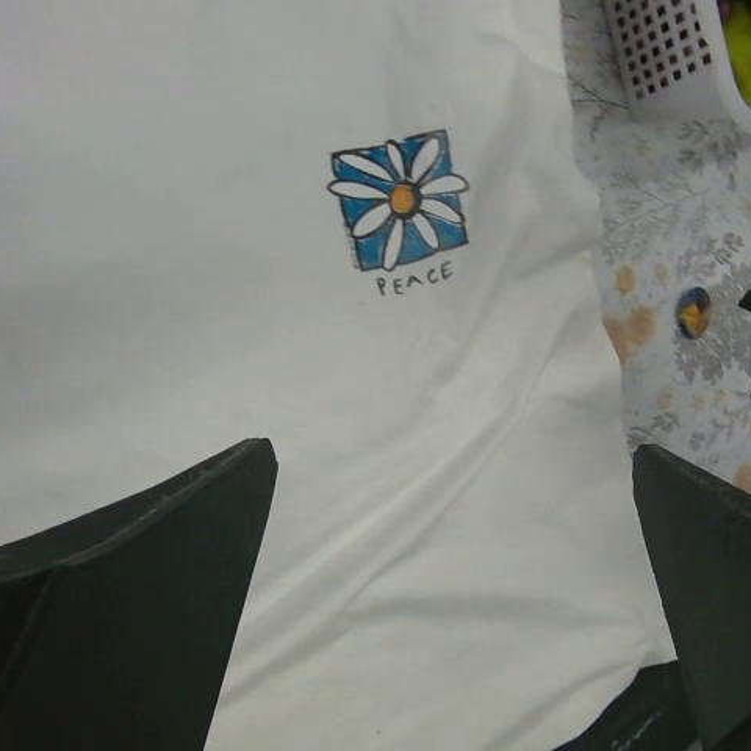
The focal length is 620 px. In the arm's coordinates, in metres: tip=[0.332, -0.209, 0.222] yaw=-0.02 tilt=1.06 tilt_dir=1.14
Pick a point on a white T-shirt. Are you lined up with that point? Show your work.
White T-shirt: at (293, 222)
Spot straight below the gripper: (230, 432)
Offset right in the image ~ 0.030 m
Offset up in the image ~ 0.111 m
Image right, in the arm's axes = (cos(yaw), sin(yaw)) = (cos(-0.02), sin(-0.02)) = (1.000, -0.020)
Image up, in the arm's axes = (-sin(yaw), cos(yaw)) = (0.020, 1.000)
Move = offset right * image right + offset up * image up = 0.030 * (1.000, -0.020) + 0.111 * (0.020, 1.000) = (0.032, 0.110) m
Target = tip + move = (0.332, -0.209) + (0.032, 0.110) = (0.364, -0.099) m
Distance to move = sqrt(0.032**2 + 0.110**2) = 0.115 m
Lined up (within 0.02 m)? 0.115 >= 0.02, so no
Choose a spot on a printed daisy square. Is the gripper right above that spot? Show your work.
Printed daisy square: at (398, 188)
Spot straight below the gripper: (230, 432)
Offset right in the image ~ 0.090 m
Offset up in the image ~ 0.141 m
Image right, in the arm's axes = (cos(yaw), sin(yaw)) = (cos(-0.02), sin(-0.02)) = (1.000, -0.020)
Image up, in the arm's axes = (-sin(yaw), cos(yaw)) = (0.020, 1.000)
Move = offset right * image right + offset up * image up = 0.090 * (1.000, -0.020) + 0.141 * (0.020, 1.000) = (0.093, 0.139) m
Target = tip + move = (0.332, -0.209) + (0.093, 0.139) = (0.425, -0.070) m
Distance to move = sqrt(0.093**2 + 0.139**2) = 0.167 m
Lined up (within 0.02 m)? 0.167 >= 0.02, so no
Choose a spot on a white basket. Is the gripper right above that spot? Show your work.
White basket: at (668, 39)
Spot straight below the gripper: (230, 432)
Offset right in the image ~ 0.257 m
Offset up in the image ~ 0.258 m
Image right, in the arm's axes = (cos(yaw), sin(yaw)) = (cos(-0.02), sin(-0.02)) = (1.000, -0.020)
Image up, in the arm's axes = (-sin(yaw), cos(yaw)) = (0.020, 1.000)
Move = offset right * image right + offset up * image up = 0.257 * (1.000, -0.020) + 0.258 * (0.020, 1.000) = (0.262, 0.253) m
Target = tip + move = (0.332, -0.209) + (0.262, 0.253) = (0.594, 0.044) m
Distance to move = sqrt(0.262**2 + 0.253**2) = 0.364 m
Lined up (within 0.02 m)? 0.364 >= 0.02, so no
